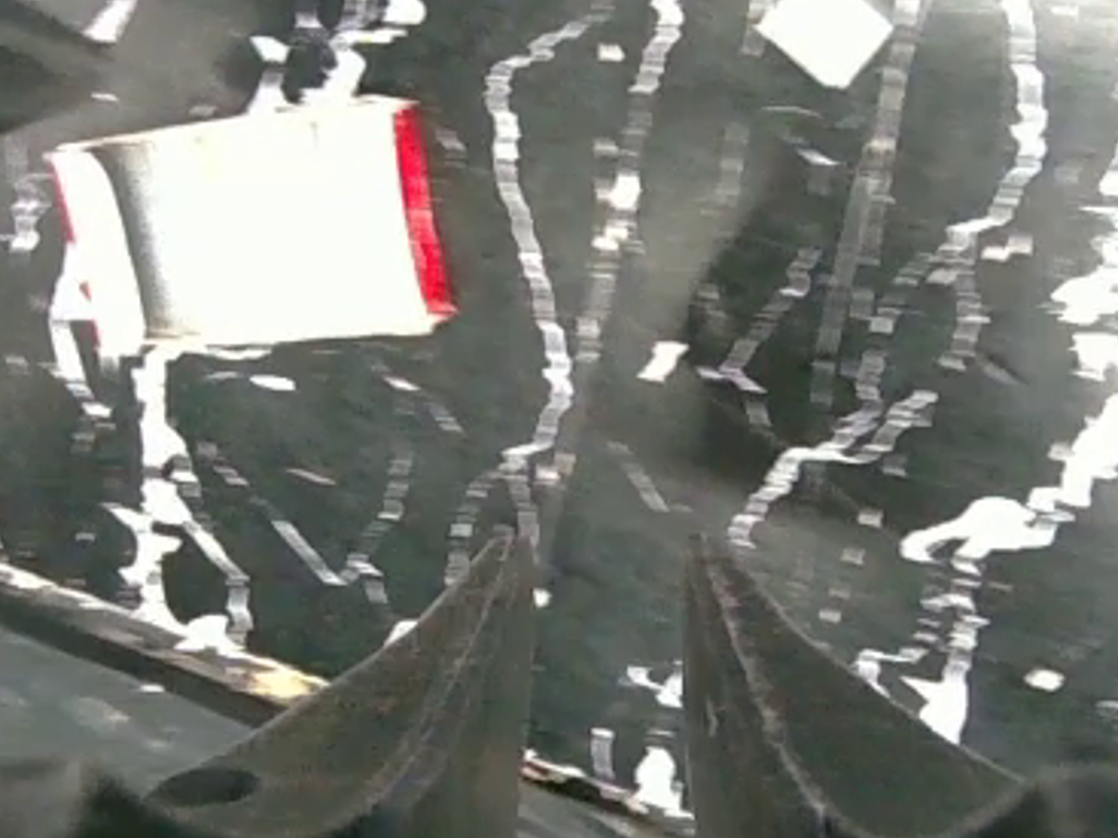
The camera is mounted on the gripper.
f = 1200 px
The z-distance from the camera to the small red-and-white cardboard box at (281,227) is 21.3 centimetres.
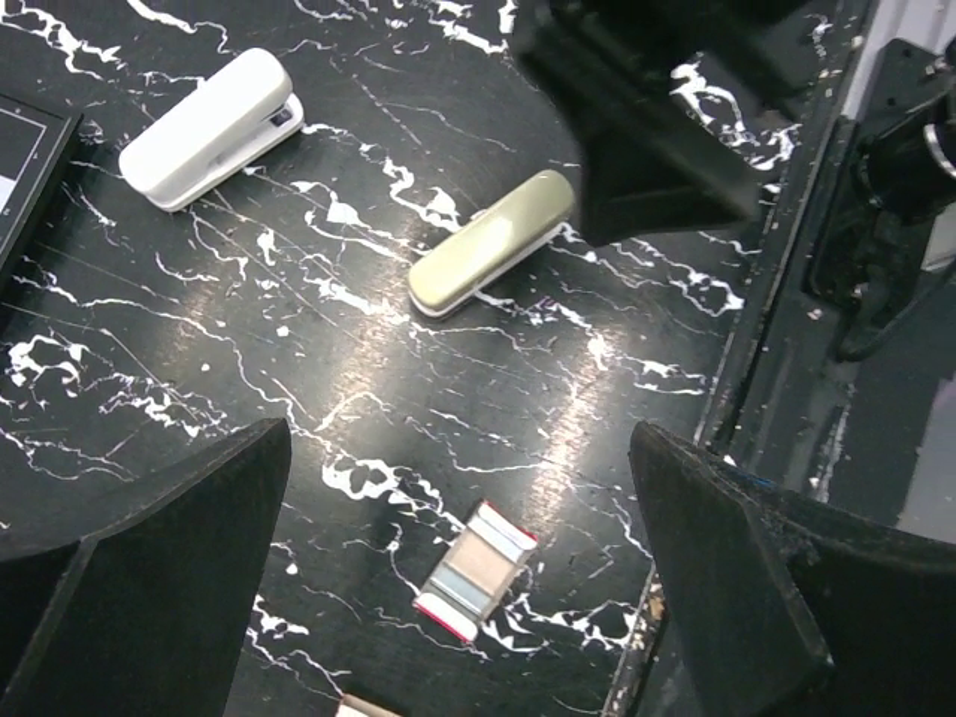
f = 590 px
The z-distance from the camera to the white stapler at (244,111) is 31.4 centimetres.
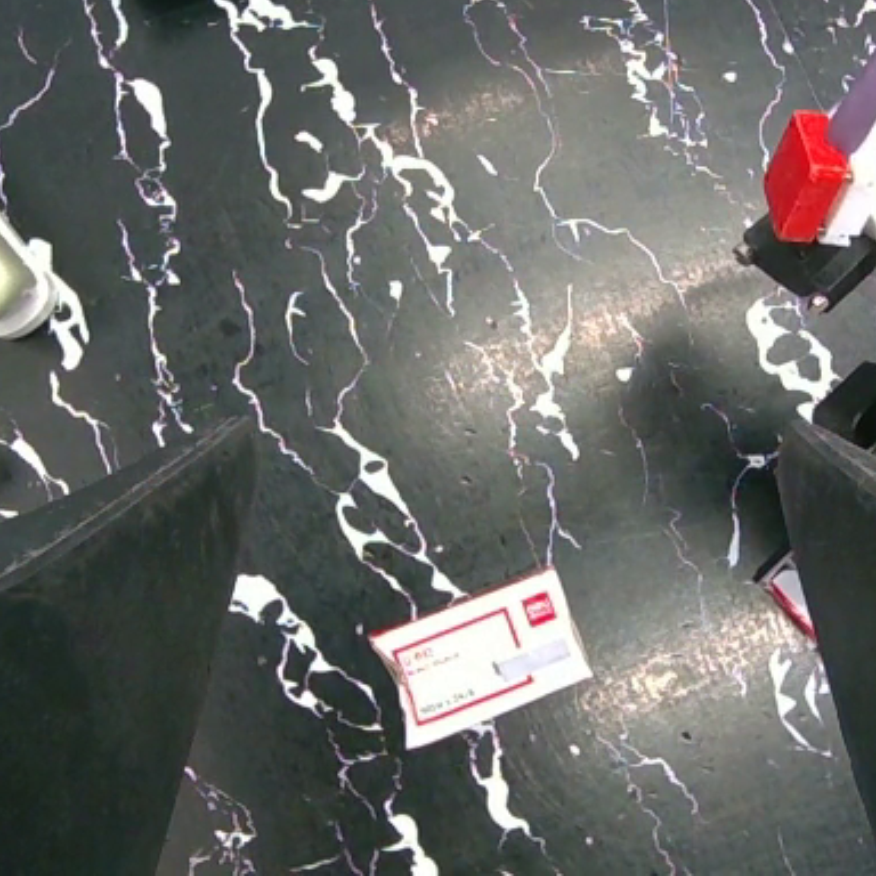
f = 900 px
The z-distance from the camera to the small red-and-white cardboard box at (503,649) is 30.3 centimetres.
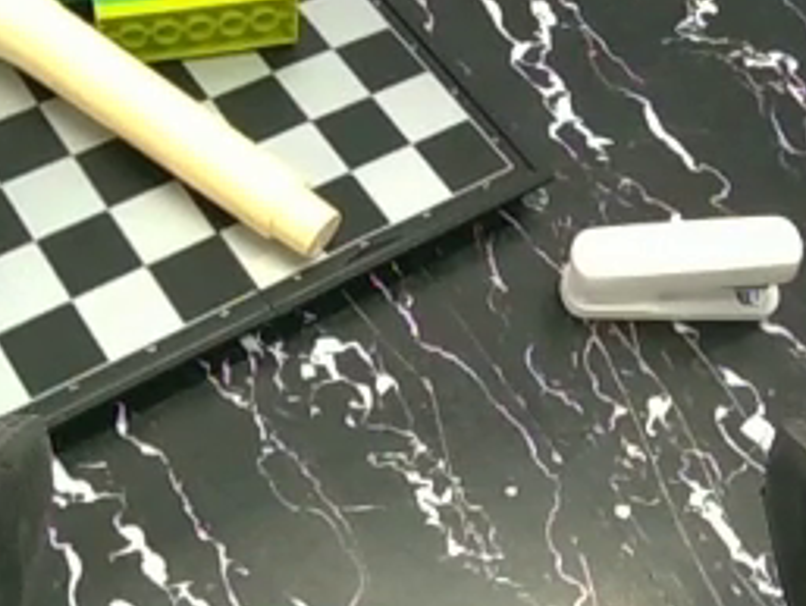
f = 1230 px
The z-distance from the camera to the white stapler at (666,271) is 55.2 centimetres.
